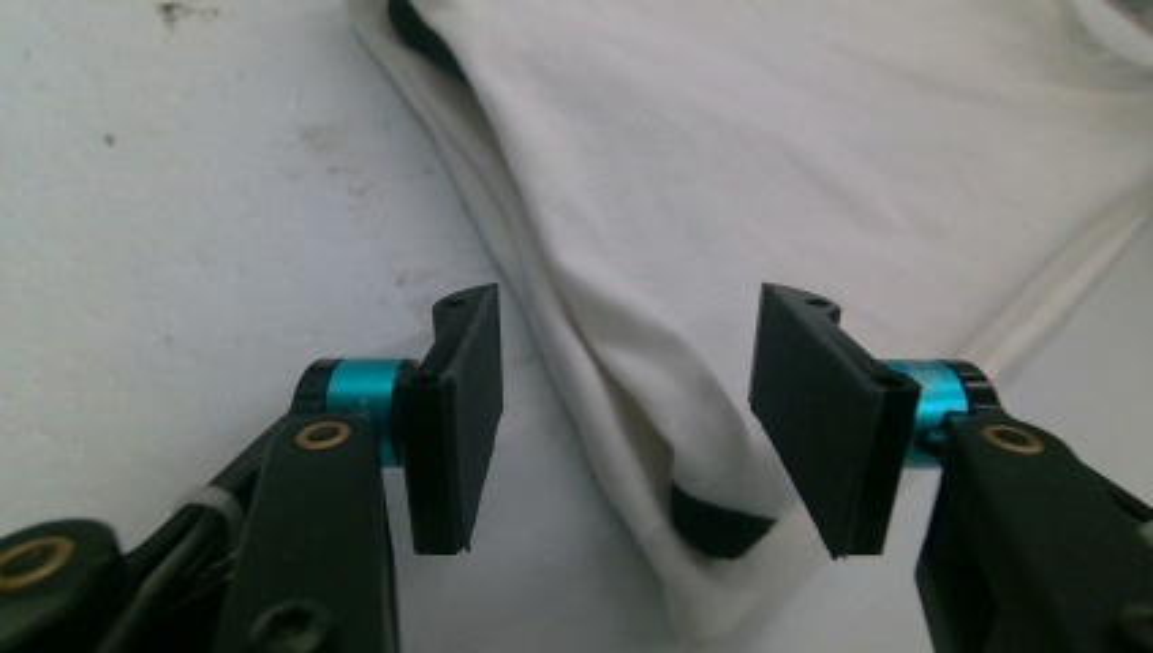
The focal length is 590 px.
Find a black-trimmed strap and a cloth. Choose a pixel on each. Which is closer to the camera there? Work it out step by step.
Black-trimmed strap: at (721, 531), depth ≈ 9.6 cm
Cloth: at (882, 156), depth ≈ 19.6 cm
Compare the depths: 9.6 < 19.6
Closer to the camera: black-trimmed strap
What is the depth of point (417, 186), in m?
0.136
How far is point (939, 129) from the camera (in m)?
0.215
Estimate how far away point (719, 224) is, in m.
0.151
